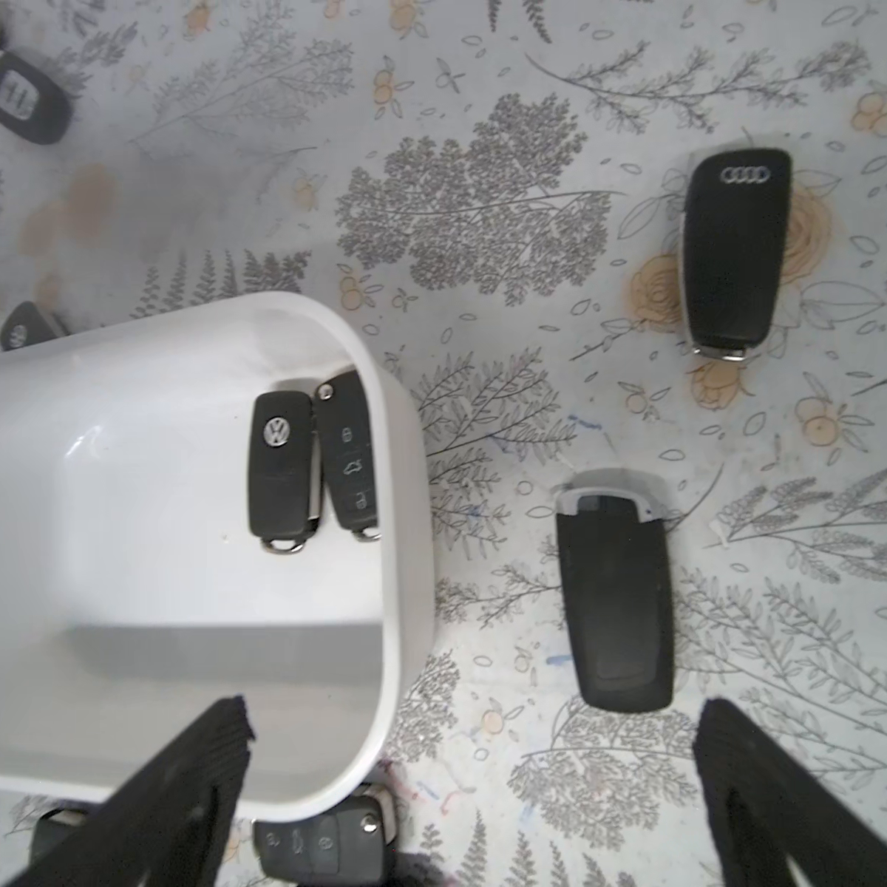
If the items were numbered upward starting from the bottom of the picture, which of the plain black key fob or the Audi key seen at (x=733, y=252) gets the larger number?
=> the Audi key
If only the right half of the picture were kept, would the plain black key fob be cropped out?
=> no
